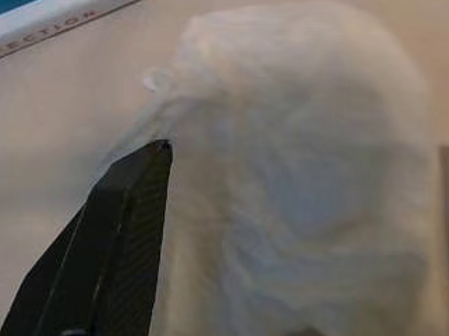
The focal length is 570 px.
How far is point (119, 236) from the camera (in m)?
0.07
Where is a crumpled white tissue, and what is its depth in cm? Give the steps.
Pixel: (294, 181)
Edge pixels: (261, 5), (298, 331)
Span in pixels = √((298 - 261)² + (331 - 5)²) = 328 px
Physical span ≈ 6.2 cm
Depth = focal length × physical span / span in pixels = 570 × 6.2 / 328 = 10.8 cm
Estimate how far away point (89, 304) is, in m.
0.07
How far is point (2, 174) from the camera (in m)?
0.12
